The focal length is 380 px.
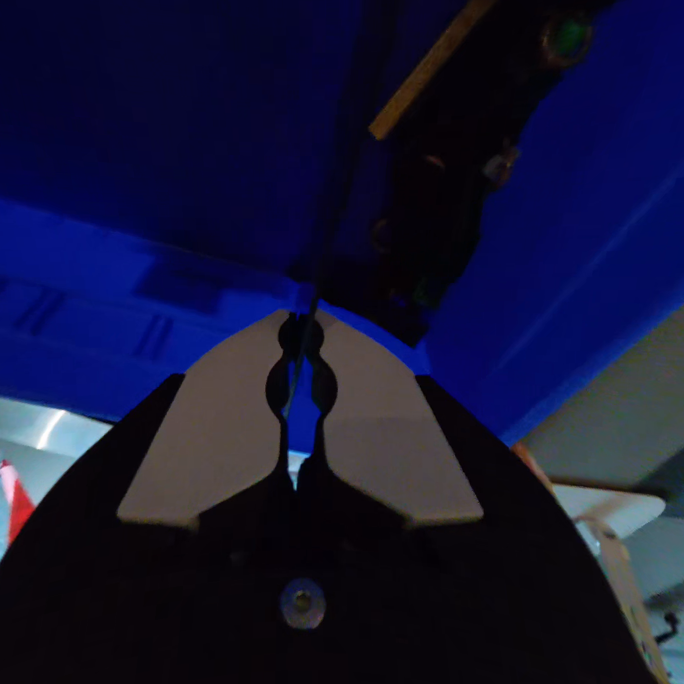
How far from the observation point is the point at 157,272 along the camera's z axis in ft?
0.597

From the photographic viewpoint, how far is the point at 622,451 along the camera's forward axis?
334 millimetres

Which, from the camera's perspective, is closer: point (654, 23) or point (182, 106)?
point (654, 23)

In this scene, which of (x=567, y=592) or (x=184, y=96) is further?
(x=184, y=96)

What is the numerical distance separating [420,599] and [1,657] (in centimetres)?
5.3

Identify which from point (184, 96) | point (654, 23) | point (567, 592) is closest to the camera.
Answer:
point (567, 592)

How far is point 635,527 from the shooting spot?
1.331 feet

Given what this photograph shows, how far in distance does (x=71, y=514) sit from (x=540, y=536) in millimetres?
77

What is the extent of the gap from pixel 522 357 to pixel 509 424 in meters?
0.026

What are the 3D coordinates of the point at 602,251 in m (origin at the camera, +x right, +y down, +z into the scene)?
(0.080, -0.028, 0.127)

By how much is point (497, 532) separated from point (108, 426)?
0.277 metres

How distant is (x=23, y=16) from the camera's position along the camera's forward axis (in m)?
0.132

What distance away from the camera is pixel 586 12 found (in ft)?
0.454

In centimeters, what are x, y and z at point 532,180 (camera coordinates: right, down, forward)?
(7.2, -6.3, 15.6)

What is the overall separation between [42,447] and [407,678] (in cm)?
33.5

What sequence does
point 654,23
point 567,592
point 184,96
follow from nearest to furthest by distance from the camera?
point 567,592 → point 654,23 → point 184,96

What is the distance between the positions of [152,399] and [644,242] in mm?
138

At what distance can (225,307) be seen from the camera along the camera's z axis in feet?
0.602

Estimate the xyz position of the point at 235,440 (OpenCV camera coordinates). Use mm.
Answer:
(-22, 20, 75)

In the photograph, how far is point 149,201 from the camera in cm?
18.1

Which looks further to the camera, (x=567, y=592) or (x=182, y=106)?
(x=182, y=106)

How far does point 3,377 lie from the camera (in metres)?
0.126

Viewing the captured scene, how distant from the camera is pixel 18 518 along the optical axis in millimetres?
1018
